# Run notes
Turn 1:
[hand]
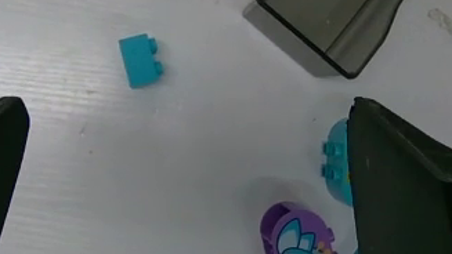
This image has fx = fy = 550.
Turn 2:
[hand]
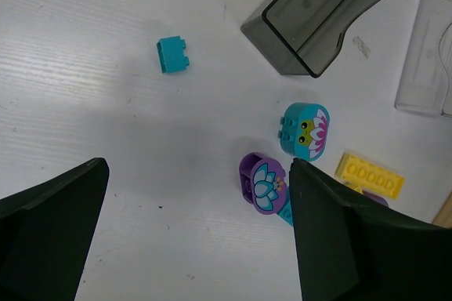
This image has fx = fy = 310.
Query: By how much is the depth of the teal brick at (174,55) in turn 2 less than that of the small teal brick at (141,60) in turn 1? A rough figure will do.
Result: 68 mm.
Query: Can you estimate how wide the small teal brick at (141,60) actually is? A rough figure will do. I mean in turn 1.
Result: 22 mm.
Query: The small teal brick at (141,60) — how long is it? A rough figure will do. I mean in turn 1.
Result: 33 mm.
